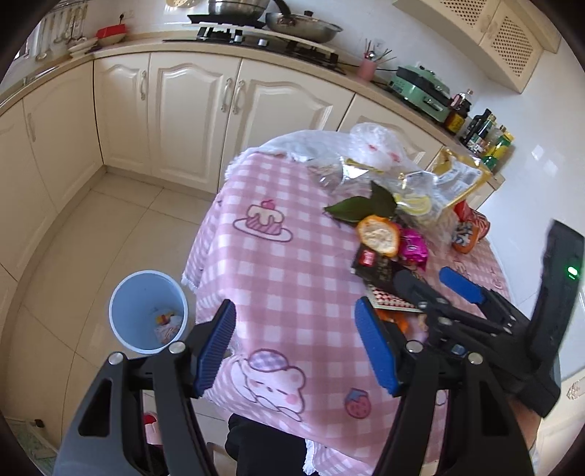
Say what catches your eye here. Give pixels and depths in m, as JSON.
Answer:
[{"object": "pink checked table", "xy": [292, 278], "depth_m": 0.184}, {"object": "blue bin", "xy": [148, 311], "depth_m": 0.672}]

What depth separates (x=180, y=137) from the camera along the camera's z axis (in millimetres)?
815

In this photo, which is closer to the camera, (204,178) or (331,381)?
(331,381)

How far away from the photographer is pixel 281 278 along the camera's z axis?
181mm

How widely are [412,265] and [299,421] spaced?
203mm

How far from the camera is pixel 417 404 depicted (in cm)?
4.7

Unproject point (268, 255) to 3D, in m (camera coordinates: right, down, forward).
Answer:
(-0.022, 0.008, 0.190)

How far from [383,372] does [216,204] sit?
0.799ft

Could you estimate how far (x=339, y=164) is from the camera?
12.80 inches

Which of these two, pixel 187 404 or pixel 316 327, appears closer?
pixel 187 404

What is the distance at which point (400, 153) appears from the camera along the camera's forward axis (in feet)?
1.136

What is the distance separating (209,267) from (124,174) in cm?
131.3

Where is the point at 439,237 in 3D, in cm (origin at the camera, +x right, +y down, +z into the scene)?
(16.3, -0.9, 21.7)

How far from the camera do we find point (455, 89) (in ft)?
2.801

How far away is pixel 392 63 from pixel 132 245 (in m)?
1.590

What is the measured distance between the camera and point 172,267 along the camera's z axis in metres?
0.847

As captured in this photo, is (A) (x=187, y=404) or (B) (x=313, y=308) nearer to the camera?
(A) (x=187, y=404)

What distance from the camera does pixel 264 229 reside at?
205mm
